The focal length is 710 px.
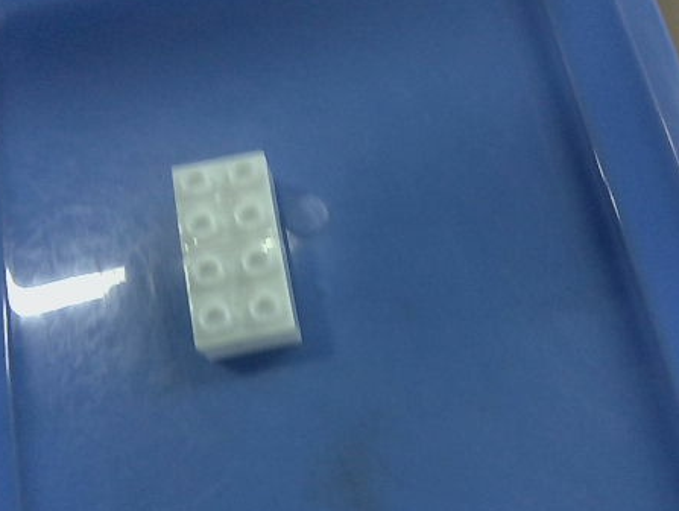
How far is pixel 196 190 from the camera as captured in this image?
240 millimetres

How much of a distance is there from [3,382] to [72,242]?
5.4 cm

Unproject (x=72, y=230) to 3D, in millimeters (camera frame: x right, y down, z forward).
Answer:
(-97, -9, 262)

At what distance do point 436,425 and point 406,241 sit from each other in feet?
0.22

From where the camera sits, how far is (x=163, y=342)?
24.6 cm

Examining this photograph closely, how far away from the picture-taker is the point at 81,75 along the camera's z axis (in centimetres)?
28.5

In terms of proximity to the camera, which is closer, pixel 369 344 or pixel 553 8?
pixel 369 344

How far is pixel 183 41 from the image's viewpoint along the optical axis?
0.29 m

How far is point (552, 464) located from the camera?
22.3 cm

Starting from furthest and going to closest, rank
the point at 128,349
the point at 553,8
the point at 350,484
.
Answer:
the point at 553,8, the point at 128,349, the point at 350,484

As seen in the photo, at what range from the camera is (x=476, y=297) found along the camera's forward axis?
0.799 ft

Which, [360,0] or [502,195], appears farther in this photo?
[360,0]

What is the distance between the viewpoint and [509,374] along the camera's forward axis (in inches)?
9.20

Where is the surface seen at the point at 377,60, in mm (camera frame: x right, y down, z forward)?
(15, -76, 279)

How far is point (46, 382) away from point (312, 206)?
0.361 feet

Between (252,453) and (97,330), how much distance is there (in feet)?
0.23

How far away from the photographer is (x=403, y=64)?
0.28 m

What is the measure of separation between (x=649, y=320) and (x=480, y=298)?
0.06 metres

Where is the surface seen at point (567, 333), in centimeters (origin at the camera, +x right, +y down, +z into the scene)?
(7.8, 2.7, 23.7)

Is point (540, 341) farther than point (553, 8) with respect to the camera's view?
No

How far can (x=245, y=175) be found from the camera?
0.792 feet

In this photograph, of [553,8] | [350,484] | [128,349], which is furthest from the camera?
[553,8]

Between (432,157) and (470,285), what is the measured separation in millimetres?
51
